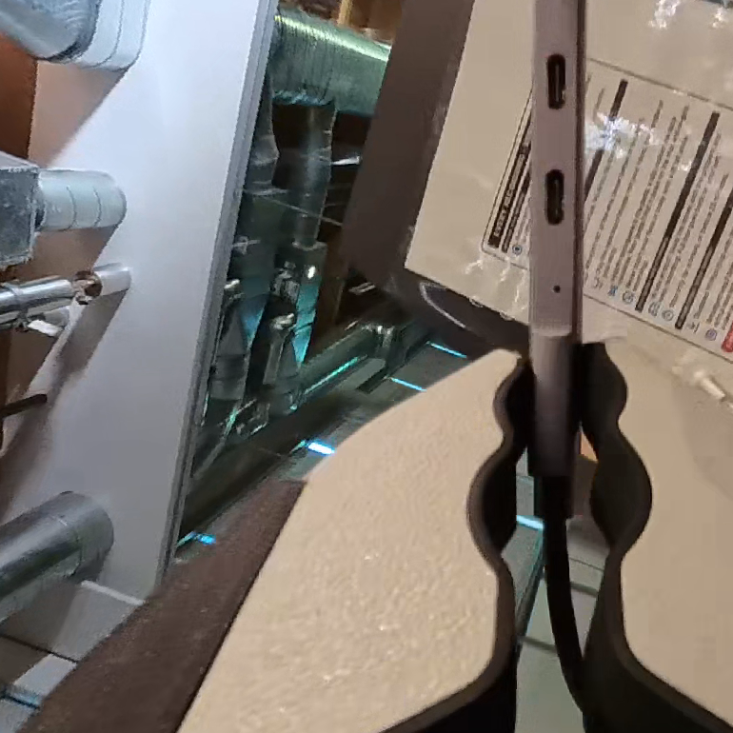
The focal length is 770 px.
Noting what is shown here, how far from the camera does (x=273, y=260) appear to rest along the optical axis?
433.1 centimetres

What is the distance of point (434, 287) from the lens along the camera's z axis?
51.9 cm

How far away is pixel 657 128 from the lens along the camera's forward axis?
0.413m

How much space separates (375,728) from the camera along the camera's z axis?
6.7cm

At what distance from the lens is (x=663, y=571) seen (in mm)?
76

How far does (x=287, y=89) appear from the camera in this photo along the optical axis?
4.088 metres

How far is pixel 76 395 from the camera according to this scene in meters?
3.496
